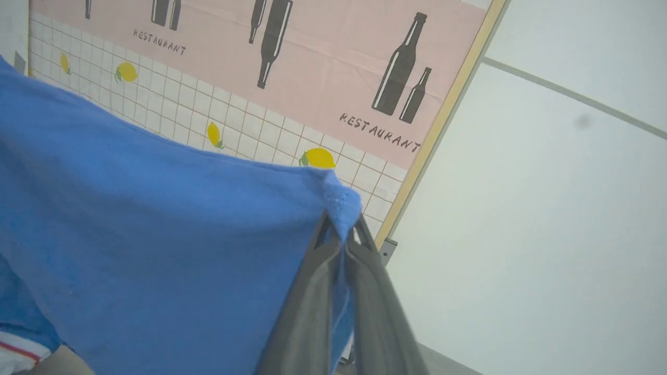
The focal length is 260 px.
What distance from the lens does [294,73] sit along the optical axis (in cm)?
55.3

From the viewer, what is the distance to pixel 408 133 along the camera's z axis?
0.52m

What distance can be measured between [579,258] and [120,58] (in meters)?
1.33

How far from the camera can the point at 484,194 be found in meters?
0.67

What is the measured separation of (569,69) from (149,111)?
1.04 metres

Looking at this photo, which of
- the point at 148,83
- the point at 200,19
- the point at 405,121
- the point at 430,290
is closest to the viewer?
the point at 405,121

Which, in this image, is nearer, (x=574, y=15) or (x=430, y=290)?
(x=574, y=15)

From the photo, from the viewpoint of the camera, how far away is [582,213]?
2.022 feet

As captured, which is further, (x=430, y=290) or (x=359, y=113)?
(x=430, y=290)

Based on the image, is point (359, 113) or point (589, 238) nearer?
point (359, 113)

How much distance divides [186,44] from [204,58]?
2.46 inches

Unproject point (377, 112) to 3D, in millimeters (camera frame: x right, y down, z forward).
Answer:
(87, -151, 524)

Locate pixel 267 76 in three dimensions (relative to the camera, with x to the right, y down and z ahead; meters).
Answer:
(-0.148, -0.244, 0.572)

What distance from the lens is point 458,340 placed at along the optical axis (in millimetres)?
794

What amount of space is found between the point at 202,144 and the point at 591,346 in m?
1.21

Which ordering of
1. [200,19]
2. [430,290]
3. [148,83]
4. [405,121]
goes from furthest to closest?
[430,290] → [148,83] → [200,19] → [405,121]

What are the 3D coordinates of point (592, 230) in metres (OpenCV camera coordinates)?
(0.642, 0.111, 0.618)

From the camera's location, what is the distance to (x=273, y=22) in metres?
0.54

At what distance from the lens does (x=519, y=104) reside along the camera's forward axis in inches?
23.71

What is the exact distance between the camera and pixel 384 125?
20.71 inches

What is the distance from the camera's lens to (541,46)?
0.56m

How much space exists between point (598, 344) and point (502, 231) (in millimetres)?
434

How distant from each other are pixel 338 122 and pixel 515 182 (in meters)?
0.47
